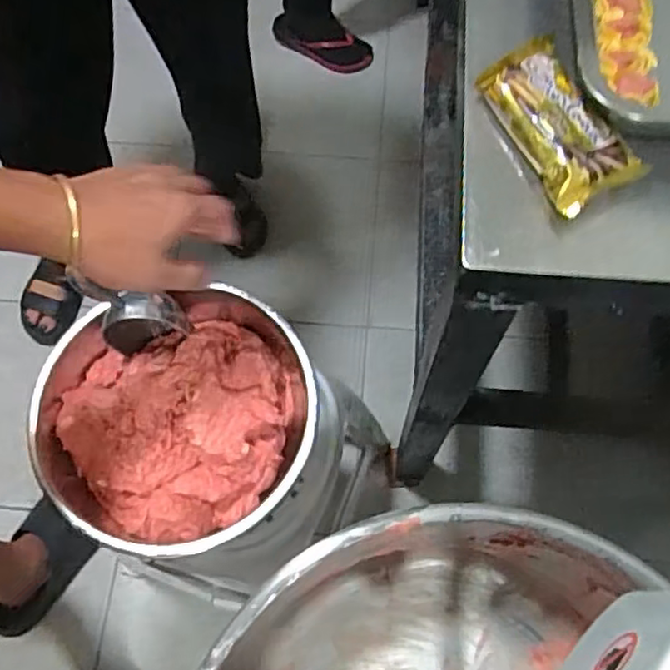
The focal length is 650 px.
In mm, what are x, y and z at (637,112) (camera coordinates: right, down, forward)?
(192, -141, 413)

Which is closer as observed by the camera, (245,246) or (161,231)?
(161,231)

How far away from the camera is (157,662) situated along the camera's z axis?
106.1cm

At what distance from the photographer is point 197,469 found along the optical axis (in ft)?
2.106

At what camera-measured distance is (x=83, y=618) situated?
1.078 meters

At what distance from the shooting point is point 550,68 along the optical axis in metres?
0.456

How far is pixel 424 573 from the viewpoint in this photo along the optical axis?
794 millimetres

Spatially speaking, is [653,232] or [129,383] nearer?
[653,232]

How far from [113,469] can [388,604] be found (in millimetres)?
376

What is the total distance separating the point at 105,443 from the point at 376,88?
1.185 m

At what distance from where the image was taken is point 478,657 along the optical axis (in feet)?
2.514

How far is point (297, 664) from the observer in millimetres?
766

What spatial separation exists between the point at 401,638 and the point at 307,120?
1178 millimetres

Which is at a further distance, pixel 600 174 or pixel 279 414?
pixel 279 414

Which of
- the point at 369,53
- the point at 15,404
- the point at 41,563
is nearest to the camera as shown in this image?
the point at 41,563

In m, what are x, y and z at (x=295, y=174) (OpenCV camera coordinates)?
(-0.086, -0.355, 1.447)

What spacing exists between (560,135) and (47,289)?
1.091m

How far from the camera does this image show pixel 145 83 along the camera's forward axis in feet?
3.447

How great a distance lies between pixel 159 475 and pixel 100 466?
0.194 feet

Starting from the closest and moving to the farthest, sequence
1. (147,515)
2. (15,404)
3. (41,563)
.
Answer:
(147,515) → (41,563) → (15,404)

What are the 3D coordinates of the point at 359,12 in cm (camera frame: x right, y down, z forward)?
(6.2, -80.2, 163.2)

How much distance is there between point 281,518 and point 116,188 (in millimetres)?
393

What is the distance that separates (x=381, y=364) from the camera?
1252mm
